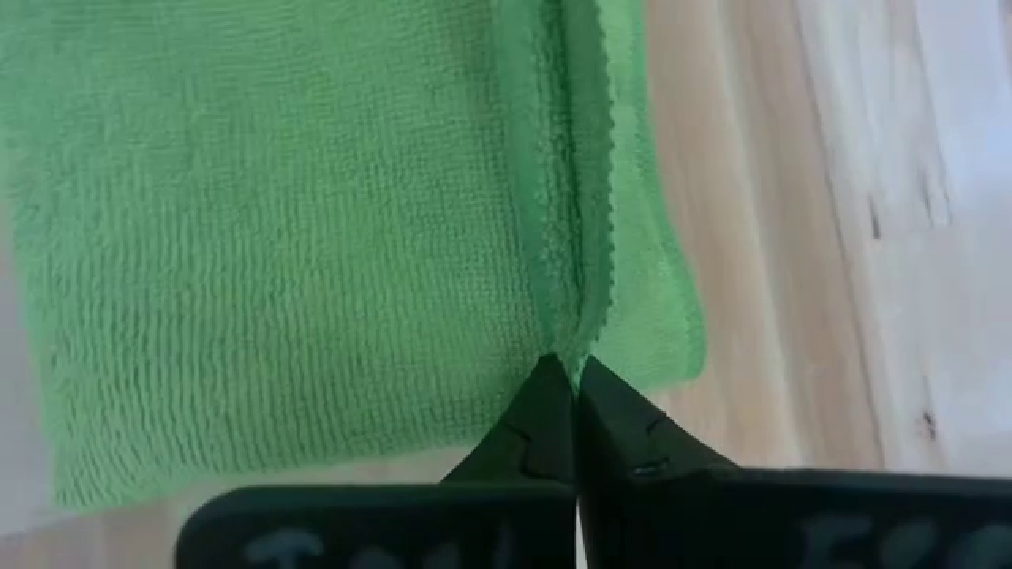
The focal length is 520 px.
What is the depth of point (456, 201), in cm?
13.3
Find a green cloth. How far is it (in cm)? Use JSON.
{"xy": [332, 195], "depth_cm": 12.7}
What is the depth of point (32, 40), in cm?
11.4
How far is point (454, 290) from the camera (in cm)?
13.1
